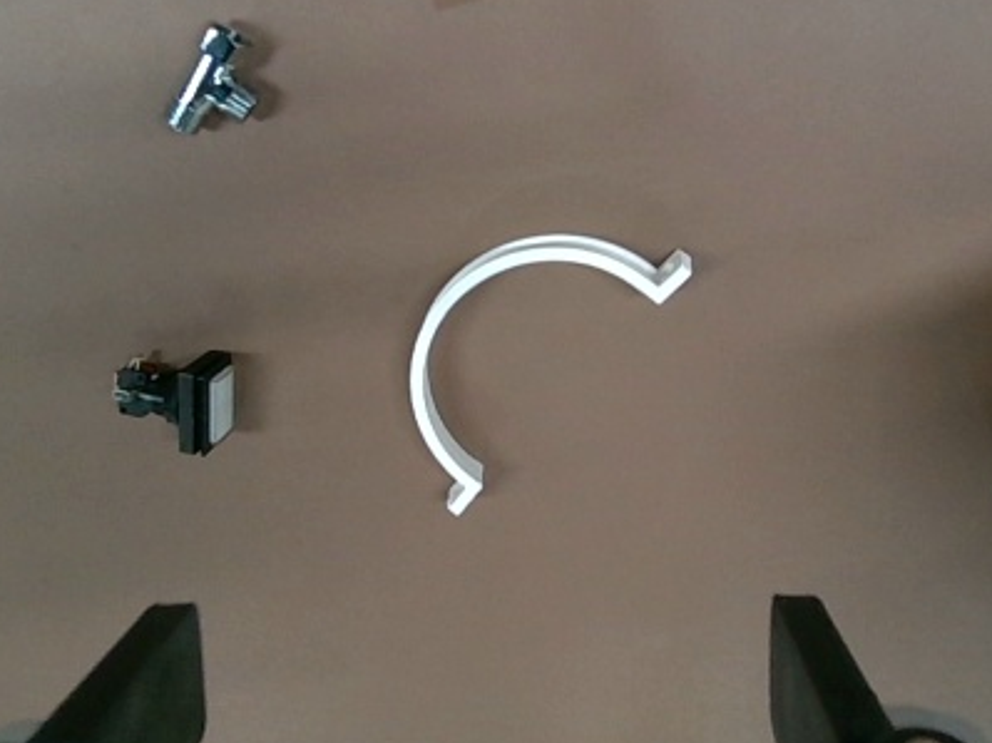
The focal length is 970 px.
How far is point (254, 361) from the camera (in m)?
0.546
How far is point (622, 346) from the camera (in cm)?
54.5
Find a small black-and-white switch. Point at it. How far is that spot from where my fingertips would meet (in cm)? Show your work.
Where the fingertips would meet: at (491, 618), depth ≈ 16.4 cm
Small black-and-white switch: at (177, 401), depth ≈ 52.3 cm
Forward = object depth - fingertip depth = 52.3 - 16.4 = 35.9 cm
Right of the fingertips ≈ -19.4 cm
Down from the fingertips ≈ 1.8 cm
Straight-line distance = √(forward² + right² + down²) = √(35.9² + (-19.4)² + 1.8²) = 40.8 cm
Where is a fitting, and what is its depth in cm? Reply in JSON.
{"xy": [215, 78], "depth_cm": 48.2}
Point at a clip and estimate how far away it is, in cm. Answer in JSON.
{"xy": [428, 354], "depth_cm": 54.6}
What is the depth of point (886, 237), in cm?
52.8
